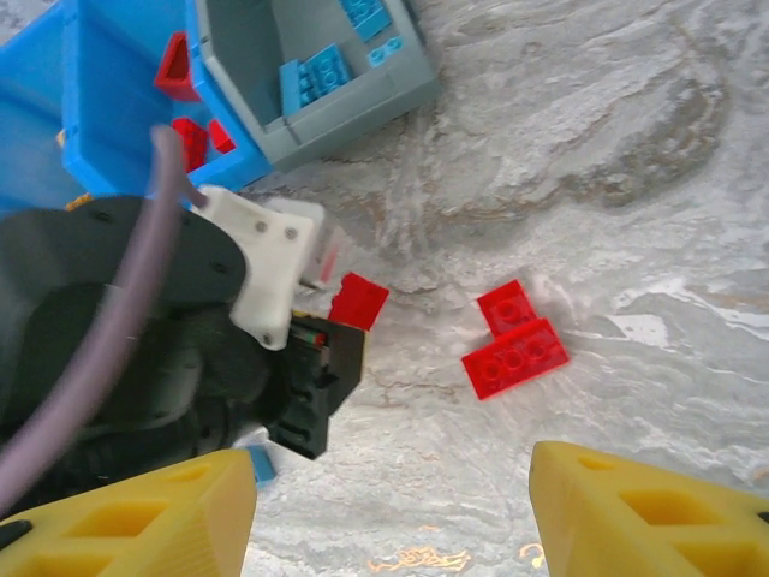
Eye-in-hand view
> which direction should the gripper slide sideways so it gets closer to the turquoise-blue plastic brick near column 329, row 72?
left
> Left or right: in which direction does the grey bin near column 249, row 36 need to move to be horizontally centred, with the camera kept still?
right
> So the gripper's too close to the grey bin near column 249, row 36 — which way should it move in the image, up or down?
down
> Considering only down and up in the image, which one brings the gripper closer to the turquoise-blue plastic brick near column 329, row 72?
up
